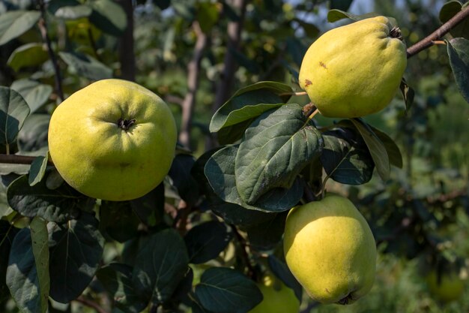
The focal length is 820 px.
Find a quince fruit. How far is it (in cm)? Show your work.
Pixel: (112, 140)
Opposite edges: (48, 137), (175, 142)
Span in the image = √((175 − 48)² + (142 − 137)²) = 127 px
Actual span ≈ 8.5 cm
Depth = focal length × actual span / span in the image = 820 × 8.5 / 127 = 54.9 cm
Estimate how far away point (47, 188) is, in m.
0.605
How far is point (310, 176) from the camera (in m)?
0.621
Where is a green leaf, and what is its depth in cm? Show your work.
Pixel: (275, 151)
Opposite edges: (240, 195), (304, 115)
Span in the image = √((304 − 240)² + (195 − 115)²) = 102 px
Actual span ≈ 7.0 cm
Depth = focal length × actual span / span in the image = 820 × 7.0 / 102 = 56.3 cm
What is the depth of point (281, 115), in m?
0.574
